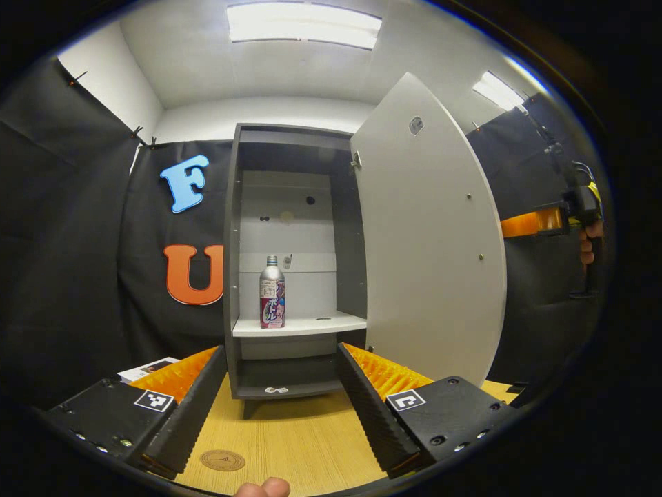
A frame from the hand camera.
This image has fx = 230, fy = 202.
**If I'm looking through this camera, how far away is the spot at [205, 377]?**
Roughly 9.0 cm from the viewpoint.

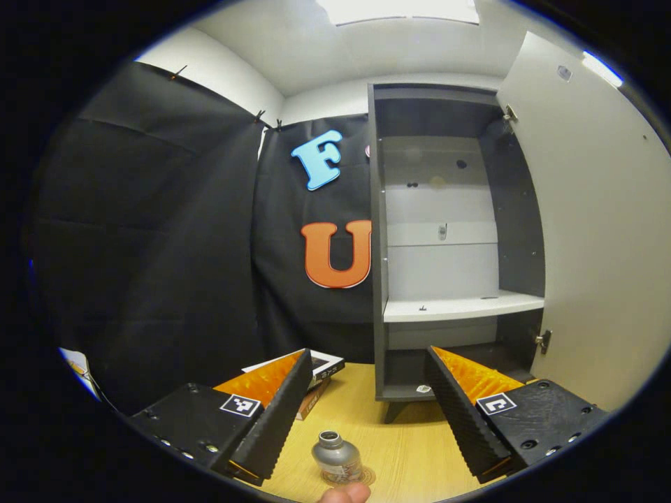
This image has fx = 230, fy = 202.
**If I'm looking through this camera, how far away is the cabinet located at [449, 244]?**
Roughly 56.6 cm from the viewpoint.

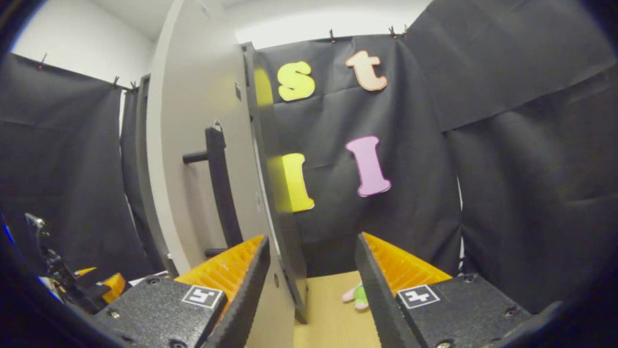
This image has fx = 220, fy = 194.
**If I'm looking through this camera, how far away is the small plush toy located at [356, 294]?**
Roughly 56.6 cm from the viewpoint.

